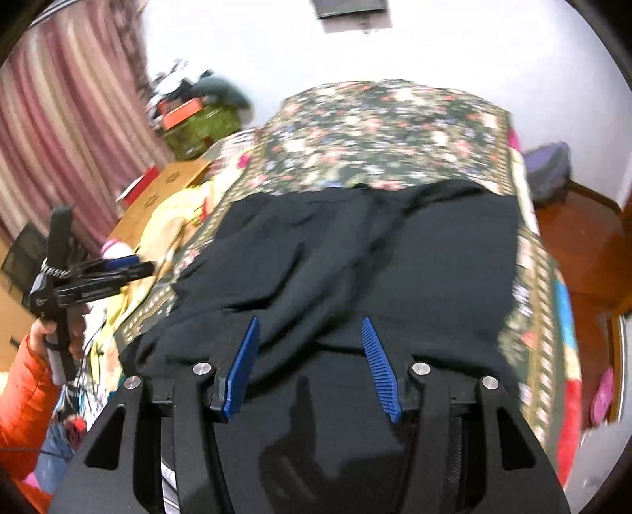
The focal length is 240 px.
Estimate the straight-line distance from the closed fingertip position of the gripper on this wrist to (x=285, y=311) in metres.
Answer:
0.064

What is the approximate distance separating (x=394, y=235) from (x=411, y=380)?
7.88 inches

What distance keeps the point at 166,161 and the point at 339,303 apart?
197.3 centimetres

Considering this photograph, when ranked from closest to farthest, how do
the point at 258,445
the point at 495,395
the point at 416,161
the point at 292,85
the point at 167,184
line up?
1. the point at 495,395
2. the point at 258,445
3. the point at 416,161
4. the point at 167,184
5. the point at 292,85

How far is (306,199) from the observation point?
1.219ft

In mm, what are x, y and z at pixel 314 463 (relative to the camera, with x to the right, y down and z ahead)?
(4, 138, 125)

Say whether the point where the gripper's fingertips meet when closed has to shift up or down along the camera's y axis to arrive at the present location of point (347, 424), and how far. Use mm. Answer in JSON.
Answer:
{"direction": "down", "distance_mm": 77}

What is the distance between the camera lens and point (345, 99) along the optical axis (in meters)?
0.634

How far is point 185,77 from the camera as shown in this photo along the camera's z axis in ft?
3.655

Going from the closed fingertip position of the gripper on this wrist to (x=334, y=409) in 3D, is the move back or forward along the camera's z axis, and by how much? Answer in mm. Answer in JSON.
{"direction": "forward", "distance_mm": 24}

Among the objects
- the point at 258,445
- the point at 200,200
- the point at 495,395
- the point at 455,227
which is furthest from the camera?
the point at 200,200

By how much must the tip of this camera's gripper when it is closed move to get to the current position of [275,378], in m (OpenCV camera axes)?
(-0.028, 0.059, 0.052)

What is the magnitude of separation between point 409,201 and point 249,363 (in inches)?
10.06

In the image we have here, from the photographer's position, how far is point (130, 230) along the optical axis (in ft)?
2.430

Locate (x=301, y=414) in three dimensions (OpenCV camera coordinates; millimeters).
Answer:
(-5, 114, 156)

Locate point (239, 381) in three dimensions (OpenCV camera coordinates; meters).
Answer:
(-0.024, 0.042, 0.075)

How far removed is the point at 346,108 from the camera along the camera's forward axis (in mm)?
626

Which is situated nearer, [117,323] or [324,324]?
[324,324]

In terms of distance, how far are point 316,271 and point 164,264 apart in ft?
1.492

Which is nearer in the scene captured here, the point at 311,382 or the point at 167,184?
the point at 311,382

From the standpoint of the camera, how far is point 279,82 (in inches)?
51.88

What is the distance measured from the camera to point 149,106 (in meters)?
1.340

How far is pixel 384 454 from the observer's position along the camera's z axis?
0.117m

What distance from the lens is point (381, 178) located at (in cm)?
35.2

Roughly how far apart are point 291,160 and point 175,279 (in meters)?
0.407

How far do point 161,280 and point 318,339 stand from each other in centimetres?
46.7
